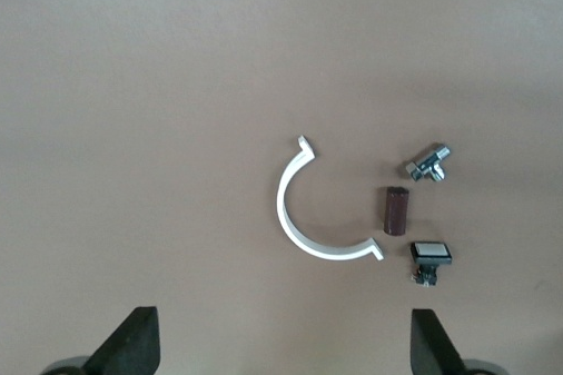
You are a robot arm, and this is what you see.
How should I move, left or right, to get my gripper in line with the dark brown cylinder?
right

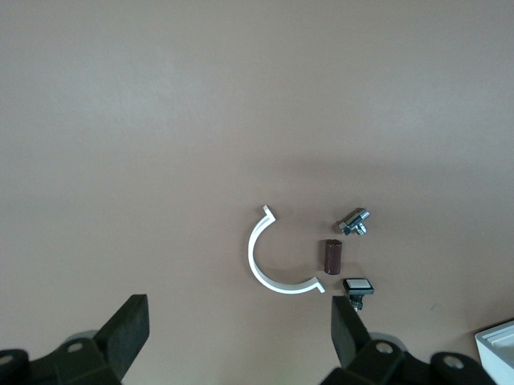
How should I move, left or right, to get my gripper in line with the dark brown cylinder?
right

